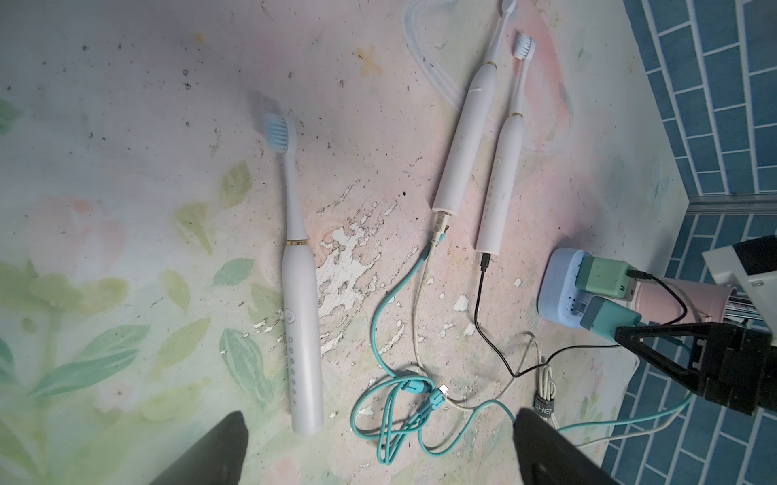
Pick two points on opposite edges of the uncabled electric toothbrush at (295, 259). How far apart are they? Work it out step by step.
True span ≈ 21.2 cm
Opposite edges: (281, 115), (312, 433)
Span in pixels = sqrt((312 - 281)^2 + (433 - 115)^2) = 320 px
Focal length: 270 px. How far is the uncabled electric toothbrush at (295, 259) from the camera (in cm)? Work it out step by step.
Distance = focal length * true span / span in pixels = 270 * 21.2 / 320 = 17.9 cm
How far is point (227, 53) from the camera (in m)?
0.17
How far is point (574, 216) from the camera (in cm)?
39.2
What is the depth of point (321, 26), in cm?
18.9
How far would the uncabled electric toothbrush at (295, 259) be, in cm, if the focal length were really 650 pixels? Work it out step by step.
Distance = focal length * true span / span in pixels = 650 * 21.2 / 320 = 43.1 cm
